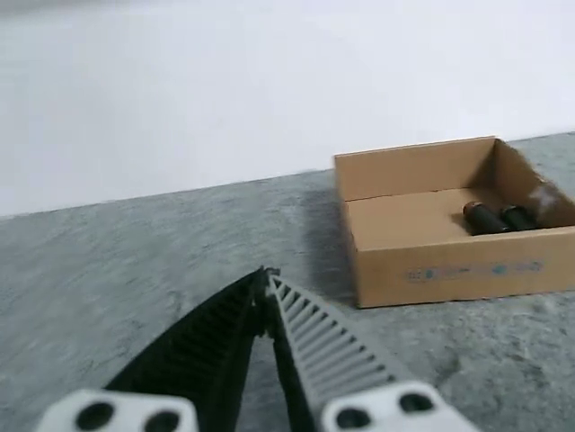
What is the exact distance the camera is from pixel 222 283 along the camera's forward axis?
0.327m

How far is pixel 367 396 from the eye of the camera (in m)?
0.075

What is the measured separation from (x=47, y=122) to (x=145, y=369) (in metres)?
0.440

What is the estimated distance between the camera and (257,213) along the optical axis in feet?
1.347

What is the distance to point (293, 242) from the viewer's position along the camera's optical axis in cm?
36.1

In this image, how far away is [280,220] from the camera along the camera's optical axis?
0.395 m

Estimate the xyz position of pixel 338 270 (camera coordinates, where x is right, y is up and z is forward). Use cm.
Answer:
(3.9, -4.3, 32.2)

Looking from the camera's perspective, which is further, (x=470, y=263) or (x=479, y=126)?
(x=479, y=126)

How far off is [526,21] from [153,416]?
0.486 m

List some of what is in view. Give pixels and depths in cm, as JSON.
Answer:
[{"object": "cardboard box", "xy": [448, 261], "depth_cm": 25.8}]

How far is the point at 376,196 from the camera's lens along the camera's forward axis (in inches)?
15.74

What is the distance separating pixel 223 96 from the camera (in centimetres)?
43.1

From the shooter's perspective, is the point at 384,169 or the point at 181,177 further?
the point at 181,177

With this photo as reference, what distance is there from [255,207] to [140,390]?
1.135 ft

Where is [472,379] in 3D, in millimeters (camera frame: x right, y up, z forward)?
(103, -91, 229)

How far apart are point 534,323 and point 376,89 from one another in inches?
10.97

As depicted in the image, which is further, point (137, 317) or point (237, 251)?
point (237, 251)

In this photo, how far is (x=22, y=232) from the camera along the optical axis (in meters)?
0.443
